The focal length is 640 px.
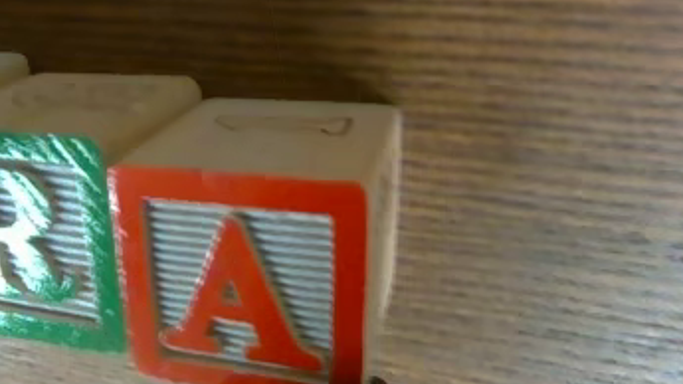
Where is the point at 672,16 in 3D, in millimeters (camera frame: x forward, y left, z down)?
(84, -40, -22)

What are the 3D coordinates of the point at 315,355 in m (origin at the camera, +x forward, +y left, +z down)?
(0.074, 0.003, 0.019)

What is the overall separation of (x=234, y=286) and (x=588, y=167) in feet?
0.17

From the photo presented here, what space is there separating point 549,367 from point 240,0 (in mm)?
74

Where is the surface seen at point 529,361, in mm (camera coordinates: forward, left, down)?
(106, -29, 27)

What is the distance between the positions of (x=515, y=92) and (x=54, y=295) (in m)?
0.07

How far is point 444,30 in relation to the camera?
0.292 feet

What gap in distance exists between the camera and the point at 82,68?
0.331 ft

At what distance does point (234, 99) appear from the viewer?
0.319ft

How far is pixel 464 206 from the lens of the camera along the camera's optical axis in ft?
0.32

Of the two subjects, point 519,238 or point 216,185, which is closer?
point 216,185

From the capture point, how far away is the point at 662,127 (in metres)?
0.09

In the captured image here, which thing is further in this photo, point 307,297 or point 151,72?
point 151,72

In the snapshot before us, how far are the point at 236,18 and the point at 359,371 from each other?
0.173ft

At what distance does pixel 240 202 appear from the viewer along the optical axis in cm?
6.9

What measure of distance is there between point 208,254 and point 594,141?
54mm

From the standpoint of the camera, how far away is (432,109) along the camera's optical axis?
0.306ft

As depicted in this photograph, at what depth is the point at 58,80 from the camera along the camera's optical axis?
9.8 centimetres

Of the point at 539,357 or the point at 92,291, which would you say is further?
the point at 539,357

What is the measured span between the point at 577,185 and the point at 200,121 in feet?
0.17

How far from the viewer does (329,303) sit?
7.2 centimetres
